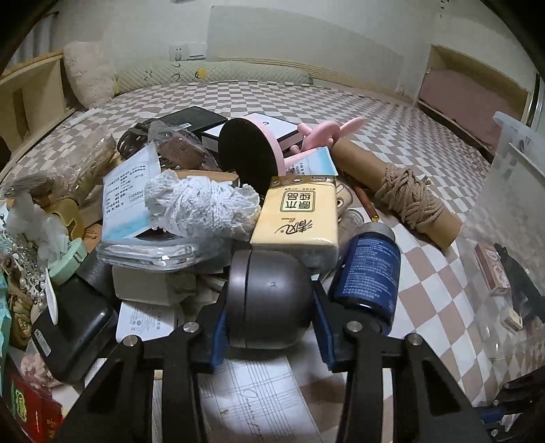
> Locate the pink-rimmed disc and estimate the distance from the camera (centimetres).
<248, 152>, 18.3 cm
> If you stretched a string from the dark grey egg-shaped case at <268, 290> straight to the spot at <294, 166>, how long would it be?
14.2 cm
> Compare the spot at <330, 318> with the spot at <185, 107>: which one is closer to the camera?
The spot at <330, 318>
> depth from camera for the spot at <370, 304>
10.5 cm
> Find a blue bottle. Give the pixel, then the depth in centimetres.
<368, 272>, 12.0 cm
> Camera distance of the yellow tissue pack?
13.3 cm
